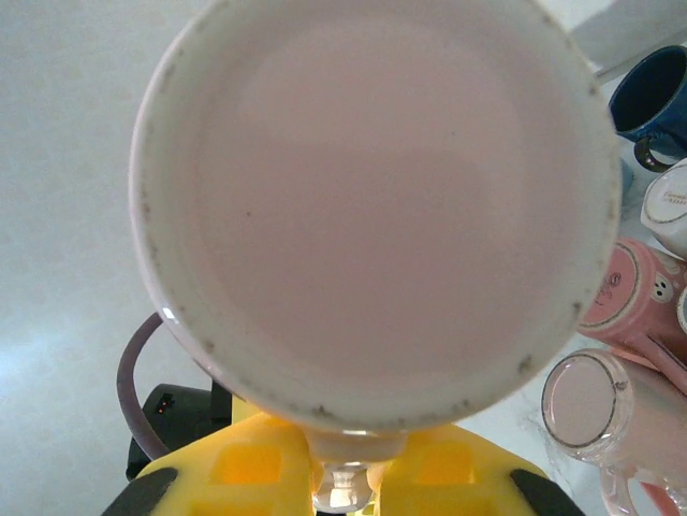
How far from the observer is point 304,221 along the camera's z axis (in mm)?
60

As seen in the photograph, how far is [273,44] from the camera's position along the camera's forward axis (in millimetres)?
62

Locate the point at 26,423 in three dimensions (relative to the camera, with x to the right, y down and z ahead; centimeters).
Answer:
(-49.3, 25.1, 65.1)

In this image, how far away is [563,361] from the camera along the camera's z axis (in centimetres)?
35.1

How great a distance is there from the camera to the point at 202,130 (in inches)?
2.42

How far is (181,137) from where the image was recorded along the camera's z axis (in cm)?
6.1

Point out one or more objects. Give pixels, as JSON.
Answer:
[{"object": "clear glass mug", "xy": [585, 404]}]

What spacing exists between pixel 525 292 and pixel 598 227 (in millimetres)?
15

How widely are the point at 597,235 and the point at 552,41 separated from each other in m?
0.03

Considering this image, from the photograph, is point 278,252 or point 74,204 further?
point 74,204

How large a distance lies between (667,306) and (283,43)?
1.139ft

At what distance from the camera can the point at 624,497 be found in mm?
286

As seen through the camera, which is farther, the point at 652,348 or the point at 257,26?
the point at 652,348

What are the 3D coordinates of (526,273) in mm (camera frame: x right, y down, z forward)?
(27, 2, 62)

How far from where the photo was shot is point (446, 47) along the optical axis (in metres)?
0.06

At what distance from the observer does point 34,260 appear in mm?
629

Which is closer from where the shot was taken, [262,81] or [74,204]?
[262,81]

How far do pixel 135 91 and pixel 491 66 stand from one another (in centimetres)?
68.6
